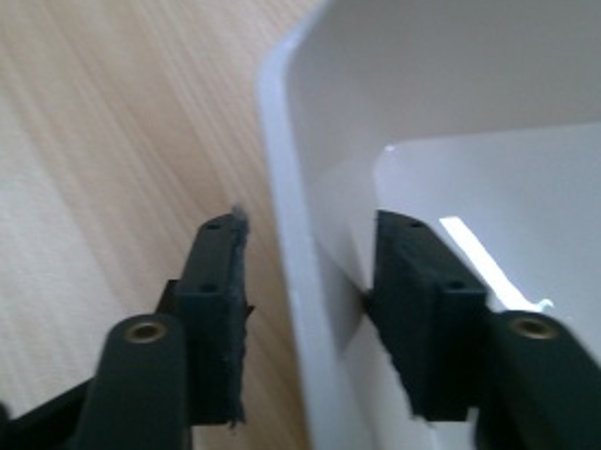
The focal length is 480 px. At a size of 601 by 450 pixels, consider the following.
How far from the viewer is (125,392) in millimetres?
55

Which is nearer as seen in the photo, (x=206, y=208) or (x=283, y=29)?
(x=206, y=208)

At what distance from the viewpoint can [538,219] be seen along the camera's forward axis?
163 millimetres

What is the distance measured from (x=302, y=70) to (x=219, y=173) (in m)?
0.06

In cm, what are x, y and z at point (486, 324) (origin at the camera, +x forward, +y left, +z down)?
(7.1, -2.7, 1.4)

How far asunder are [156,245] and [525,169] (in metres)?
0.13

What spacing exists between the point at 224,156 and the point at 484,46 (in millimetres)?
82

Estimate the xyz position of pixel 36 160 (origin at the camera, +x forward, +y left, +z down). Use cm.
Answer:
(14.4, 8.3, -2.0)

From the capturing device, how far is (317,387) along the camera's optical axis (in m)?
0.08

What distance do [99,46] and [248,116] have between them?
58mm

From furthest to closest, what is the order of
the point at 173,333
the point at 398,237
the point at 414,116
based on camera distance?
the point at 414,116
the point at 398,237
the point at 173,333

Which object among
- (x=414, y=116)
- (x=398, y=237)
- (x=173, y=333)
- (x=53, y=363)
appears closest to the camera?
(x=173, y=333)

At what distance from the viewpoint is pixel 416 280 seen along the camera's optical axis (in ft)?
0.25

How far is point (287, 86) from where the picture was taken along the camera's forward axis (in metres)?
0.10

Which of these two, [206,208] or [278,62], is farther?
[206,208]

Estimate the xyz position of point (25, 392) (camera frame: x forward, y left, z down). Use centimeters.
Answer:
(12.4, 7.5, 4.5)

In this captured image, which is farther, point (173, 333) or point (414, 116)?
point (414, 116)

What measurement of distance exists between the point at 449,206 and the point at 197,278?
0.355 ft

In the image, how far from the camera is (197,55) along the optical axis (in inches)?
6.45

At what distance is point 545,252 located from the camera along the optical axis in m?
0.16

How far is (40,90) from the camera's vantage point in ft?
0.50

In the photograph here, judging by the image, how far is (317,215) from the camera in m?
0.10

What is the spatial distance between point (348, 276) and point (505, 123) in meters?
0.11
